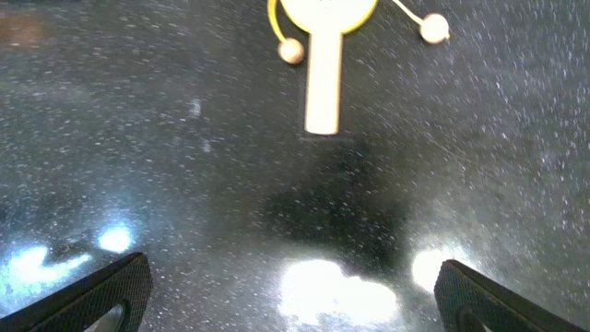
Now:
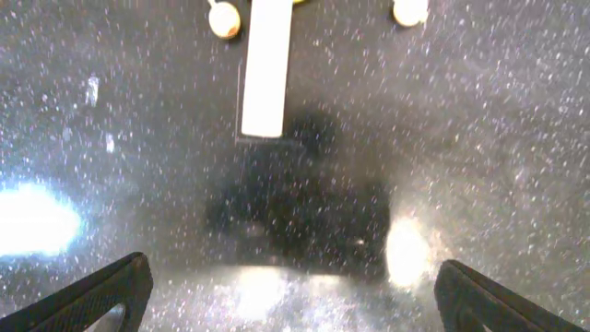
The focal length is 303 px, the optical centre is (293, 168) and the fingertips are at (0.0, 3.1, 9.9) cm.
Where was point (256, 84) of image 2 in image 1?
[315, 94]
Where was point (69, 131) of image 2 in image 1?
[178, 138]
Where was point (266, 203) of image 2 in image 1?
[326, 188]
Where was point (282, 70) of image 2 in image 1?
[335, 82]
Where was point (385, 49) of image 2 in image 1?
[416, 62]
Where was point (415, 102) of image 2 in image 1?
[444, 102]
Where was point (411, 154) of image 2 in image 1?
[444, 144]
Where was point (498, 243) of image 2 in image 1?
[531, 219]
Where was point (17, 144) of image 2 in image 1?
[143, 149]
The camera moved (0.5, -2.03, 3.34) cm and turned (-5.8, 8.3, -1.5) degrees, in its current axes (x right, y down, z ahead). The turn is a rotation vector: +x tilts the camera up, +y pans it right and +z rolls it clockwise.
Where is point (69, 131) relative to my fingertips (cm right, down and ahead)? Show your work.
Match in image 1: (178, 138)
Lens distortion: small
With the camera's turn undone = (178, 138) rotated by (5.8, -8.3, 1.5) degrees = (123, 99)
Shift in x = 123 − 69 = 54 px
Pixels from centre = 123 − 293 = -170 px
Depth = (focal length × move right − pixels from centre × move ahead) ÷ shift = (303 × 0.5 − (-170) × 3.34) ÷ 54 = (151.5 − (-567.8)) ÷ 54 = 719.3 ÷ 54 = 13.3 cm
Right of the camera = (x − centre x) × depth ÷ focal length = (69 − 293) × 13.3 ÷ 303 = -9.8 cm
Down from the camera = (y − centre y) × depth ÷ focal length = (131 − 168) × 13.3 ÷ 303 = -1.6 cm
Offset = (right, down, depth) − fingertips = (-9.8, -1.6, 13.3) − (0.0, 3.1, 9.9) = (-9.8, -4.7, 3.4) cm
Would the fingertips close on that exact spot? no
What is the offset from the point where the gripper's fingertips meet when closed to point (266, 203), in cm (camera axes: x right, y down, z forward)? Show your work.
Match in image 1: (326, 188)
Lens distortion: small
With the camera's turn undone = (326, 188) rotated by (5.8, -8.3, 1.5) degrees = (282, 157)
Shift in y = 157 − 203 = -46 px
Pixels from centre = 157 − 168 = -11 px
Depth = (focal length × move down − pixels from centre × move ahead) ÷ shift = (303 × (-2.03) − (-11) × 3.34) ÷ (-46) = (-615.09 − (-36.74)) ÷ (-46) = -578.35 ÷ (-46) = 12.6 cm
Right of the camera = (x − centre x) × depth ÷ focal length = (266 − 293) × 12.6 ÷ 303 = -1.1 cm
Down from the camera = (y − centre y) × depth ÷ focal length = (203 − 168) × 12.6 ÷ 303 = 1.5 cm
Offset = (right, down, depth) − fingertips = (-1.1, 1.5, 12.6) − (0.0, 3.1, 9.9) = (-1.1, -1.6, 2.7) cm
Would the fingertips close on that exact spot? no
